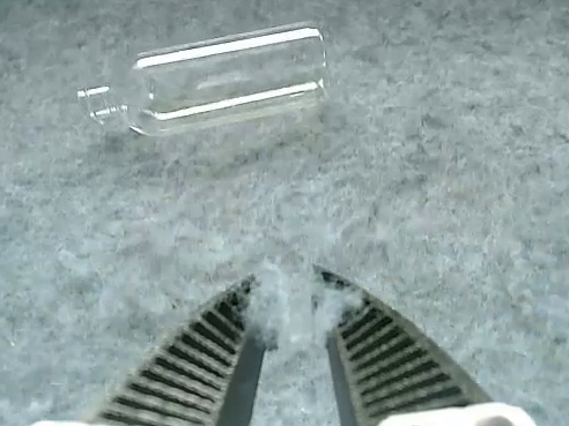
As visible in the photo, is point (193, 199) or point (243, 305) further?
point (193, 199)

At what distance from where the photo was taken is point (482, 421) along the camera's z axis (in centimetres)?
7.8

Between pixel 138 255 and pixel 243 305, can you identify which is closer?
pixel 243 305

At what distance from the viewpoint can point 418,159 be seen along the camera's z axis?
9.61 inches

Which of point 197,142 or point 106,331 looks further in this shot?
point 197,142

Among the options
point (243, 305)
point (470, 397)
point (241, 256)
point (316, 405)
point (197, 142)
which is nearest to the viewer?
point (470, 397)

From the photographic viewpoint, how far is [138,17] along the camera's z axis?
0.298m

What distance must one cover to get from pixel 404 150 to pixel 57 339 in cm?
17.1

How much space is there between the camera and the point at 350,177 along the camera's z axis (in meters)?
0.242

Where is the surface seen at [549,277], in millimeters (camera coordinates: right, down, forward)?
(110, 27, 214)

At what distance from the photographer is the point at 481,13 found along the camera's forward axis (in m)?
0.283

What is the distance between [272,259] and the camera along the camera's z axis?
225 mm

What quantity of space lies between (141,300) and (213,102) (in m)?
0.107

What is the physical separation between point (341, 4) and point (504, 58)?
0.311 feet

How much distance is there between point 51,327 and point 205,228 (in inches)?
2.84

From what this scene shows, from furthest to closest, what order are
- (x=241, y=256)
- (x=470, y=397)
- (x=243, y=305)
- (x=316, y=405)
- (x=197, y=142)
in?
(x=197, y=142) > (x=241, y=256) > (x=316, y=405) > (x=243, y=305) > (x=470, y=397)

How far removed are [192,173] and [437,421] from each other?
0.618 ft

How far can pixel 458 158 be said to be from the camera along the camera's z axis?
0.243 m

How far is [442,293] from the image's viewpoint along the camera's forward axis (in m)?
0.214

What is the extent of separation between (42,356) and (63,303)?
0.071ft

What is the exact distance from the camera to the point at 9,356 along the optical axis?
212 millimetres

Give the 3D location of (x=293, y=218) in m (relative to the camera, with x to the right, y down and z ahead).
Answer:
(0.004, 0.003, 0.233)

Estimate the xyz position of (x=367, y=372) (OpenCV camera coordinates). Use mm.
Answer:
(15, 30, 97)
